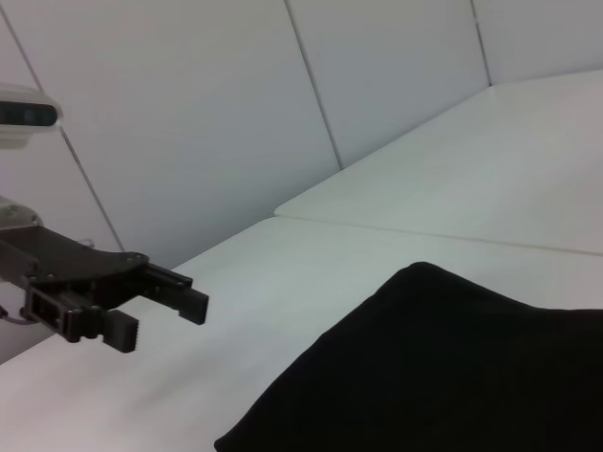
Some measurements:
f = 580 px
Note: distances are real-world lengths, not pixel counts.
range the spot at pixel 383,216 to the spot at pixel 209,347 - 11 inches.
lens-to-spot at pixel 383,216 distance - 29 inches.
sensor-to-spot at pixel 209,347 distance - 22 inches.
